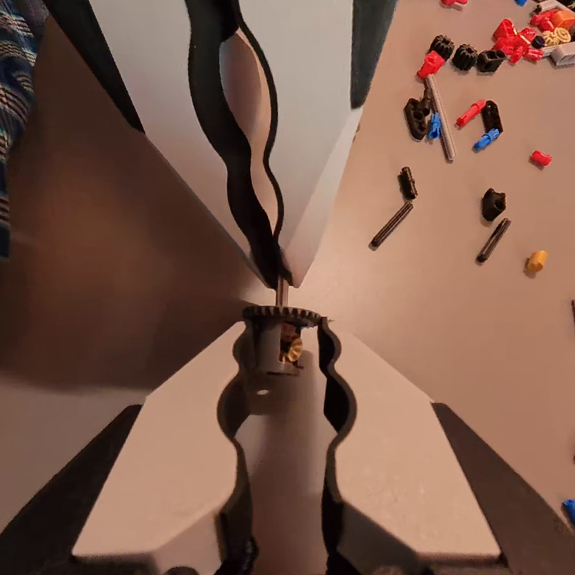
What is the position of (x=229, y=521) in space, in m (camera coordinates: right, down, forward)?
(-0.010, 0.041, 0.063)

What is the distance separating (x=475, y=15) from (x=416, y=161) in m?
0.14

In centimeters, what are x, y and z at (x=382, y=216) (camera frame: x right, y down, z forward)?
(4.5, -3.1, 20.0)

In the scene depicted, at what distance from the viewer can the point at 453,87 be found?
25.4cm

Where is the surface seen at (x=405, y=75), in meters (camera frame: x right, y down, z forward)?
(0.066, -0.113, 0.248)

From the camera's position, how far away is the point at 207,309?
0.519ft

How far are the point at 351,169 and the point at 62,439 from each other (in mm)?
170

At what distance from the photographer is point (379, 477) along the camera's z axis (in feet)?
0.23

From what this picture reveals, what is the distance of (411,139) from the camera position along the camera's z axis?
227mm

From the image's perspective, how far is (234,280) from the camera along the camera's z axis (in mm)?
167

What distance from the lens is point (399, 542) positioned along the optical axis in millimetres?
58

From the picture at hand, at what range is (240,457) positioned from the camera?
7.4 centimetres

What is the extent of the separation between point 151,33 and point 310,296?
9.9 cm

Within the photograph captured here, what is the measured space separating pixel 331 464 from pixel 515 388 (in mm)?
138

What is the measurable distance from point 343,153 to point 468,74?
0.634 feet

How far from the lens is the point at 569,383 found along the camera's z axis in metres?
0.18

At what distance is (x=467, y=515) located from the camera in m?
0.06
